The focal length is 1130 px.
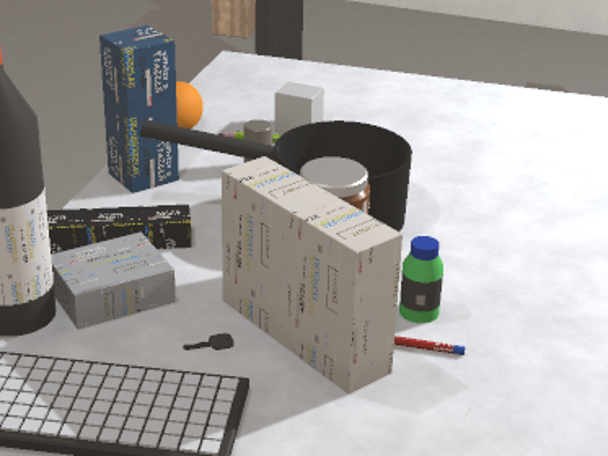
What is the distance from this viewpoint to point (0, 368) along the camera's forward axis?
1118 mm

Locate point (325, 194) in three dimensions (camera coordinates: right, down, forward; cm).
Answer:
(2.1, -3.4, 114.5)

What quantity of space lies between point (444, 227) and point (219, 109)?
1.531ft

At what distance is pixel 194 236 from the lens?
4.567 ft

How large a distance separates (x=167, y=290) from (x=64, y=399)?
0.211 meters

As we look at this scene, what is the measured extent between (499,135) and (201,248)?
535 mm

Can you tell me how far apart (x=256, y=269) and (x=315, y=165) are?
15.2 centimetres

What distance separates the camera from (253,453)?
1047 millimetres

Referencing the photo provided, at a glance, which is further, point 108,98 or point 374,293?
point 108,98

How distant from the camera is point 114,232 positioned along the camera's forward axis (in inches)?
52.89

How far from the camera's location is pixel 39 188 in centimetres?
114.7

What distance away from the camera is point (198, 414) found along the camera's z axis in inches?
42.01

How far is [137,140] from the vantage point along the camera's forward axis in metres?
1.456

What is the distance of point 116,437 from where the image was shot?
1.034 m

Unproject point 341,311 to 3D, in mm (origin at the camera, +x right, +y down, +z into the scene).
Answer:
(36, 81, 1095)
